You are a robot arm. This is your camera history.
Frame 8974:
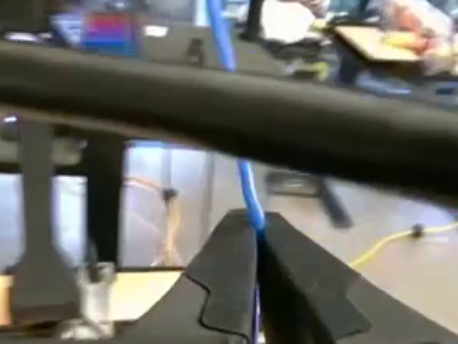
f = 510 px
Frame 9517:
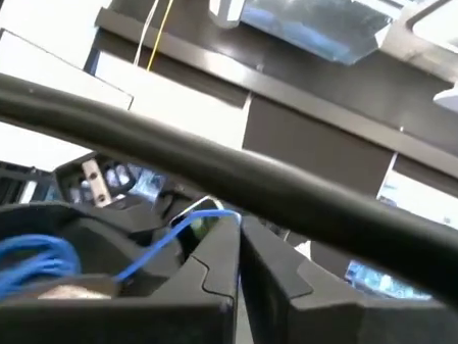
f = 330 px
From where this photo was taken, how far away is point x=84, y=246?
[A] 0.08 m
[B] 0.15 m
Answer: [B] 0.15 m
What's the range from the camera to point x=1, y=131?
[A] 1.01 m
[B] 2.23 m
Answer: [B] 2.23 m
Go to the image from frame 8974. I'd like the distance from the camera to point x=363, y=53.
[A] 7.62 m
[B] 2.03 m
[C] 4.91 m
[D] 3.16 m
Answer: [B] 2.03 m
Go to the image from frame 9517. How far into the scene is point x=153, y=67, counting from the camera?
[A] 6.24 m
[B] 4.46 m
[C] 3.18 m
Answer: [C] 3.18 m
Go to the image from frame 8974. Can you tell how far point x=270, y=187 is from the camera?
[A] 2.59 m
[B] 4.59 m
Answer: [A] 2.59 m
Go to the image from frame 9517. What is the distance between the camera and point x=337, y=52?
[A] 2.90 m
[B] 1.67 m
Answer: [A] 2.90 m
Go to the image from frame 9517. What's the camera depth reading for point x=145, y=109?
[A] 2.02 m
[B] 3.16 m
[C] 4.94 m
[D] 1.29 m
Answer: [B] 3.16 m
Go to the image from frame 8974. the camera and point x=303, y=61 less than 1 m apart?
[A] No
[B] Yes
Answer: [A] No
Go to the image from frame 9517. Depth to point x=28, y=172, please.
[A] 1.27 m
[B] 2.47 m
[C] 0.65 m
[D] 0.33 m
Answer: [B] 2.47 m
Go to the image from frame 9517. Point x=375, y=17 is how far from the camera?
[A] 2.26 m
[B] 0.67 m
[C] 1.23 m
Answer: [A] 2.26 m
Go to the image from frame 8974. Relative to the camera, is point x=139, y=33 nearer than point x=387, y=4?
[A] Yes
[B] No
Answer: [A] Yes
